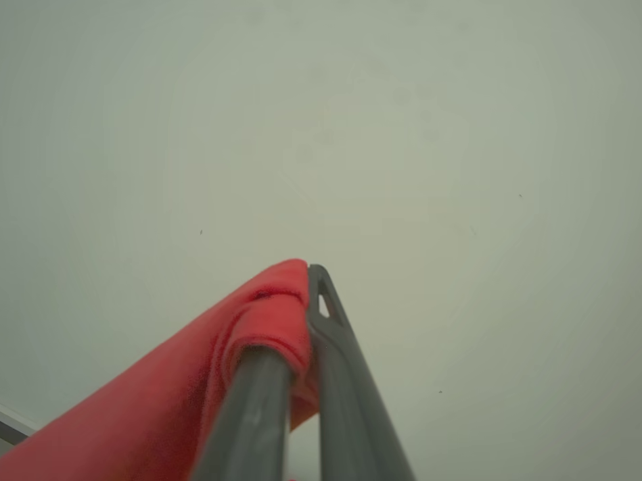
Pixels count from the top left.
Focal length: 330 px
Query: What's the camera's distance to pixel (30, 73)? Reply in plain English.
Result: It's about 22.7 inches away.
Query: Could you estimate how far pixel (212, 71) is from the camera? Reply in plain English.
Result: Close to 22.8 inches.
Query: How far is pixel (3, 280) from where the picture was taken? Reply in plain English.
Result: Around 23.5 inches.
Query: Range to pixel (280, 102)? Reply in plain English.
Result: I'd estimate 23.1 inches.
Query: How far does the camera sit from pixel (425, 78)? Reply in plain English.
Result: The camera is 22.3 inches from pixel (425, 78).
